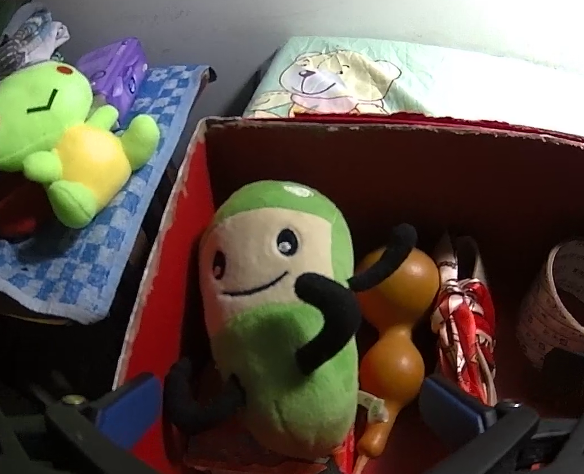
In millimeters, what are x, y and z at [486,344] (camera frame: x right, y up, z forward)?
(112, -60, 217)

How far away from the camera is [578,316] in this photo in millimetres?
260

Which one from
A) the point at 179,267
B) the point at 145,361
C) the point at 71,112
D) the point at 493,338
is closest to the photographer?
the point at 145,361

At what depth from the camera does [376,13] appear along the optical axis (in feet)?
1.751

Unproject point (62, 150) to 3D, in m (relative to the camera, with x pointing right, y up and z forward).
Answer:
(-0.207, 0.082, 0.335)

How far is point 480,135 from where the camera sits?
203 mm

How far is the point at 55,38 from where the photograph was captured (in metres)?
0.514

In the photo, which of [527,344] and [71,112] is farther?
[71,112]

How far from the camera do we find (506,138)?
20.2cm

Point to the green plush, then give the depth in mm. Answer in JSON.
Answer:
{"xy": [282, 318], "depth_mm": 160}

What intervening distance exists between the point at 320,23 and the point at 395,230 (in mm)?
492

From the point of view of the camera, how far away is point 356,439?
7.99 inches

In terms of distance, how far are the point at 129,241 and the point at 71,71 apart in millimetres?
188

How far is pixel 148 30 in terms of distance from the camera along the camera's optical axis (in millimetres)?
605

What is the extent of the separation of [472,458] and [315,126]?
0.576 feet

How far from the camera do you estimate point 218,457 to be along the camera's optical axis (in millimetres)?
166

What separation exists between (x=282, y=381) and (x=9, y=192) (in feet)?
1.173

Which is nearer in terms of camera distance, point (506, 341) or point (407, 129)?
point (407, 129)
